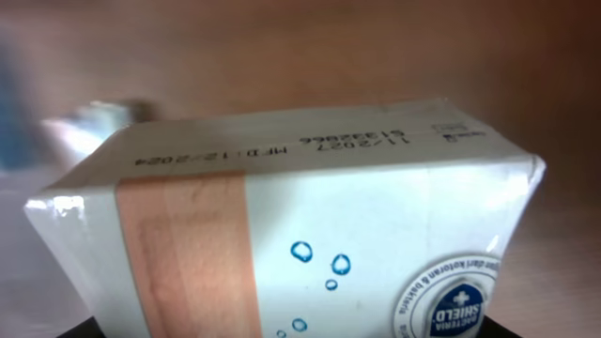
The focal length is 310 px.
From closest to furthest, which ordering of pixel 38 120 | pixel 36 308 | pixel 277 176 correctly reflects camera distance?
pixel 277 176, pixel 38 120, pixel 36 308

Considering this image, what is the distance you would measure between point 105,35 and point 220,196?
24.7cm

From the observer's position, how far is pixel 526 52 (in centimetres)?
23.0

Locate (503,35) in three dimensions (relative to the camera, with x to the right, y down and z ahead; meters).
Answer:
(0.155, -0.100, 0.226)

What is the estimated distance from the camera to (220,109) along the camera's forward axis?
0.243 m

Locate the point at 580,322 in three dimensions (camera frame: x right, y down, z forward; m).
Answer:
(0.275, 0.150, 0.294)

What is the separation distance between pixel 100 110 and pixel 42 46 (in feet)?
0.199

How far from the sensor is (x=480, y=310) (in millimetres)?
59

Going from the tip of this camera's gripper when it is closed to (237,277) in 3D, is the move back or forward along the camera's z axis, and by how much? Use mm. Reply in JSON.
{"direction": "back", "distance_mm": 40}

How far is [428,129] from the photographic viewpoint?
0.064 m

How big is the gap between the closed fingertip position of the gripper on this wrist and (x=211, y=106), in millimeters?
183

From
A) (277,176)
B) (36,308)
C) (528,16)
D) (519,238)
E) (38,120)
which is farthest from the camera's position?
(36,308)

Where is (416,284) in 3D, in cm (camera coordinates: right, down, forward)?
(2.2, 2.2, 5.6)

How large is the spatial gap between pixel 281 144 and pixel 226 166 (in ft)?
0.042

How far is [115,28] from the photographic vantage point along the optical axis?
0.747 ft

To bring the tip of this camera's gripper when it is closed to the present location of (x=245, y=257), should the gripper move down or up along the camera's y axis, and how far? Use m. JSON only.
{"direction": "up", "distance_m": 0.019}

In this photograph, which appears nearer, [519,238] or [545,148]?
[545,148]

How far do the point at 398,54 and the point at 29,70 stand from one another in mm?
287

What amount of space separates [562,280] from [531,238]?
2.27 inches

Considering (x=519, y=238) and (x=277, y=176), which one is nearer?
(x=277, y=176)

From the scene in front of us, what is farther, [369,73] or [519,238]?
[519,238]

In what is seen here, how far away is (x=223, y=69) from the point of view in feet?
0.771

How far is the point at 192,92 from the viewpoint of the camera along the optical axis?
0.240 metres

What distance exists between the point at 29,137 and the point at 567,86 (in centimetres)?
43.5

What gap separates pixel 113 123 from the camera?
24.7 cm

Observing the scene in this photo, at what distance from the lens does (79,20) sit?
227 mm

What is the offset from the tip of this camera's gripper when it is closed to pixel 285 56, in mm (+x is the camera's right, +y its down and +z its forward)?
(-9, -120, 137)
